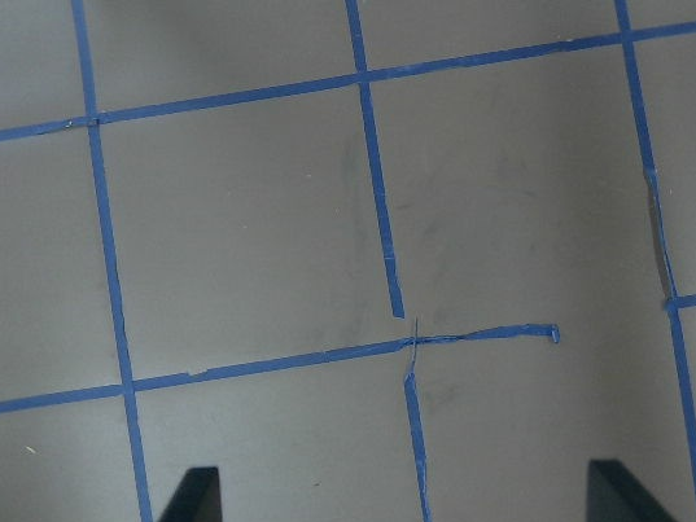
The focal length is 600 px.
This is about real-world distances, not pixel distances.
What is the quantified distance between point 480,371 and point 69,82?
0.442 metres

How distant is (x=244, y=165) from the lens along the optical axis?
1.738ft

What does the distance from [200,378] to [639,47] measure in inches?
19.00

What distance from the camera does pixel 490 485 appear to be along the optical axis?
521 millimetres

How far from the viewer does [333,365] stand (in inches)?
20.70

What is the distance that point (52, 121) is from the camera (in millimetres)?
534

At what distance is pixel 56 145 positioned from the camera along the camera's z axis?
53.3 centimetres

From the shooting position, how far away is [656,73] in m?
0.524

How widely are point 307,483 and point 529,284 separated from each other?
260 mm

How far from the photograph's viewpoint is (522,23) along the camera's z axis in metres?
0.527

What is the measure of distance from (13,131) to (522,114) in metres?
0.449

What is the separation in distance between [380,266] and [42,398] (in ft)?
1.045

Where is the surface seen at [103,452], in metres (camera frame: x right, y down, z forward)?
(-0.214, 0.168, 0.528)

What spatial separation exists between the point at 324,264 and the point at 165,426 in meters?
0.199

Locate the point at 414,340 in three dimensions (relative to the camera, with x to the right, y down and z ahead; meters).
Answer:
(0.058, 0.069, 0.525)

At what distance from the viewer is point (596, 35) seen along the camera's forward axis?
0.525 meters

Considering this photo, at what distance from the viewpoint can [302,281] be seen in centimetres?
52.7

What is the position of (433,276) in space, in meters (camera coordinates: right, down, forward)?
(0.075, 0.014, 0.525)
